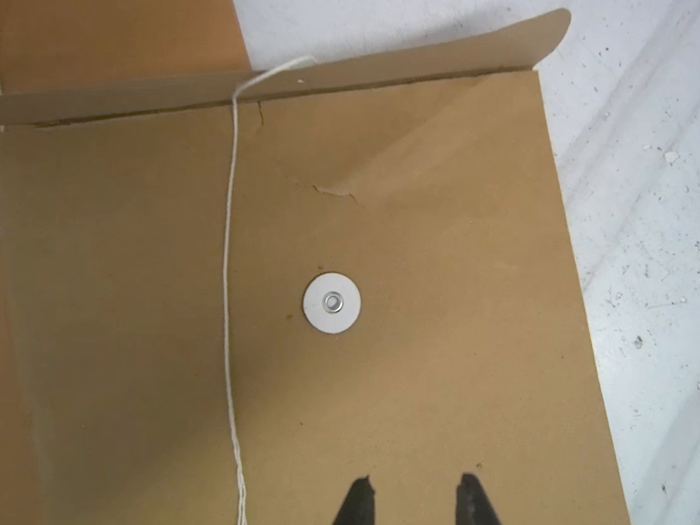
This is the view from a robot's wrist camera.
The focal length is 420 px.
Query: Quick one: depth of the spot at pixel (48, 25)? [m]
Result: 0.173 m
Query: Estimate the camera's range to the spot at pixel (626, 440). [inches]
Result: 7.9 in
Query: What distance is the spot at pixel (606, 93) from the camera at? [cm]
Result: 20.6 cm
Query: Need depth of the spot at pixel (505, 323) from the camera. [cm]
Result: 19.3 cm
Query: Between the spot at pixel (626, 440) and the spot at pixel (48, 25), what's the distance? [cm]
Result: 30.5 cm
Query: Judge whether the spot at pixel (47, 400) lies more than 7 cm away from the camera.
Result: yes
